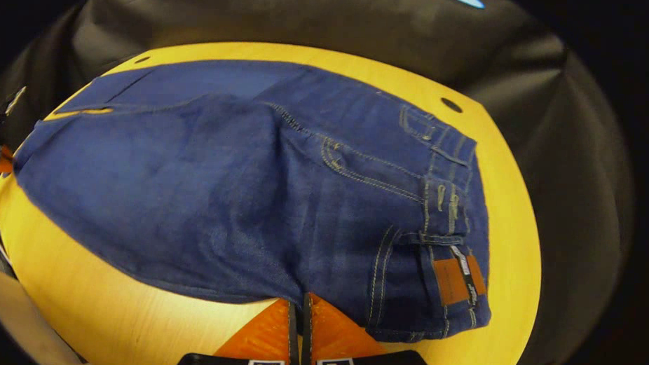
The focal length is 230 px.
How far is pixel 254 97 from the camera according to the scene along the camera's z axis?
10.23 inches

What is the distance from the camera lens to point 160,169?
17.7 centimetres

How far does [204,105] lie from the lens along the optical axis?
23.5 cm

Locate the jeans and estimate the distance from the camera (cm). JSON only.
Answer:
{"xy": [214, 186], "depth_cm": 17.1}

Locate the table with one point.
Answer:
(94, 312)

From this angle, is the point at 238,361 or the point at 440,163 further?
the point at 440,163

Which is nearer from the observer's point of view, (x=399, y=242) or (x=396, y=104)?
(x=399, y=242)

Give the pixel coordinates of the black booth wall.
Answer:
(340,11)

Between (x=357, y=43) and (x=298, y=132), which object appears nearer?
(x=298, y=132)

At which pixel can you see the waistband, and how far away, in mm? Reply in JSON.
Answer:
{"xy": [452, 228], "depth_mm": 183}

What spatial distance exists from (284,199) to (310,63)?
1.141ft

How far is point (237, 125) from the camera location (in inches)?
8.46

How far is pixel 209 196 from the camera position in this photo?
16.6 centimetres

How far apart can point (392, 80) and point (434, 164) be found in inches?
9.87

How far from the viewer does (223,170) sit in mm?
181

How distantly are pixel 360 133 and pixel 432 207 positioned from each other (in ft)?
0.383

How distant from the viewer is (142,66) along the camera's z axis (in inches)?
13.98

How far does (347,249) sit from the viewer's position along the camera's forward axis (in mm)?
156

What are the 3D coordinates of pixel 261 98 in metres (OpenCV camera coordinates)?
(-0.076, -0.123, 0.260)

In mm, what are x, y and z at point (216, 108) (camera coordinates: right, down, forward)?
(-122, -102, 230)

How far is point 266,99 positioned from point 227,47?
366 mm
